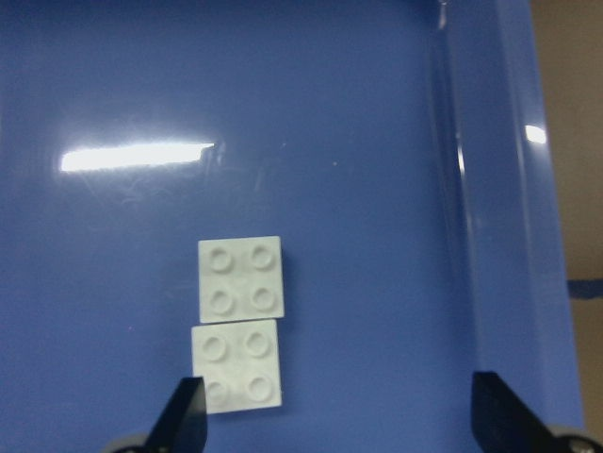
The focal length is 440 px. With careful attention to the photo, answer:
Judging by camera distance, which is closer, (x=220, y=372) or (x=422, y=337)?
(x=220, y=372)

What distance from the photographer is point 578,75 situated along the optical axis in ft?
0.726

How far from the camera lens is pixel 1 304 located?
17.9cm

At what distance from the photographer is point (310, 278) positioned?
0.191 metres

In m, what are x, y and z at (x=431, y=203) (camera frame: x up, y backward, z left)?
(0.011, -0.202, -0.059)

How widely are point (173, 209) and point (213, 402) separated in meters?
0.081

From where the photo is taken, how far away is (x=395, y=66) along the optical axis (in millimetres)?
212

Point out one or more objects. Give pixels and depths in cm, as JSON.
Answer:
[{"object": "blue tray", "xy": [489, 189], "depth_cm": 19.1}]

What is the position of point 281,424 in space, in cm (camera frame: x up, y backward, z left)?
(-8.1, -17.9, 0.9)

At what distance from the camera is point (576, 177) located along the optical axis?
21.1 centimetres

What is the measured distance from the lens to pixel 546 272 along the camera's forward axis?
16.9 cm

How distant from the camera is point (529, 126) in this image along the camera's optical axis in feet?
0.589

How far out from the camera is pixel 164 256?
187mm

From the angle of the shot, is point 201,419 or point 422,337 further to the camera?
point 422,337

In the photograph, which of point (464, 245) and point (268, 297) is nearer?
point (268, 297)

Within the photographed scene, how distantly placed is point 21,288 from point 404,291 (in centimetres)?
16.2

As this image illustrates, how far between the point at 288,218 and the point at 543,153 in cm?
10.8

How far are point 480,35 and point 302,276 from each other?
13.6 centimetres
